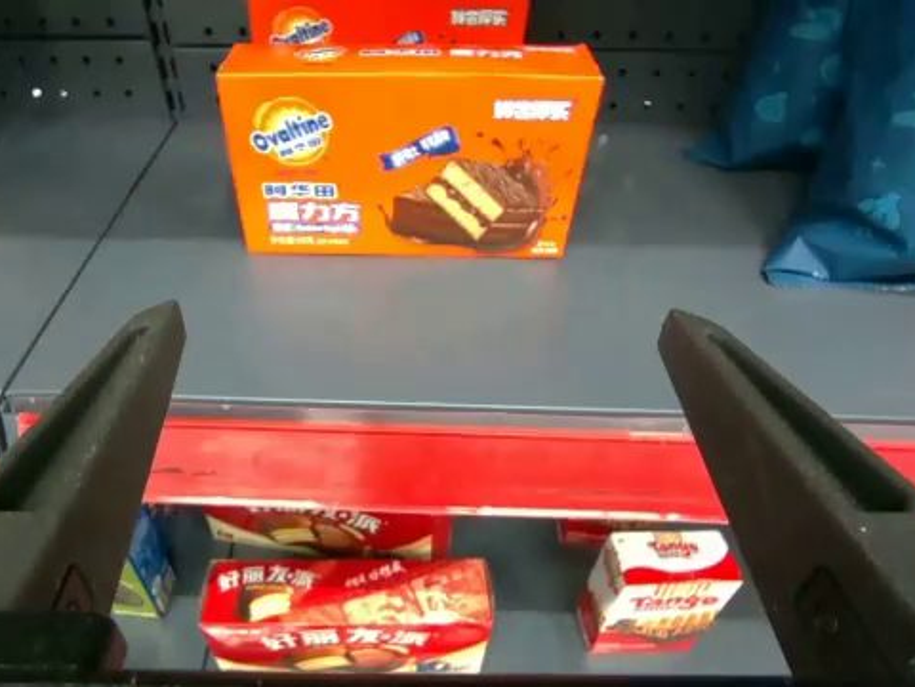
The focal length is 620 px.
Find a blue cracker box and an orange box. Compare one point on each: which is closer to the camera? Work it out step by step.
Blue cracker box: at (145, 584), depth ≈ 57.2 cm
Orange box: at (408, 149), depth ≈ 31.6 cm
Comparison: 31.6 < 57.2
Closer: orange box
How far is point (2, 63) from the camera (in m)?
0.485
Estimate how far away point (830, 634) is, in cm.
7.6
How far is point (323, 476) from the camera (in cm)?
28.8
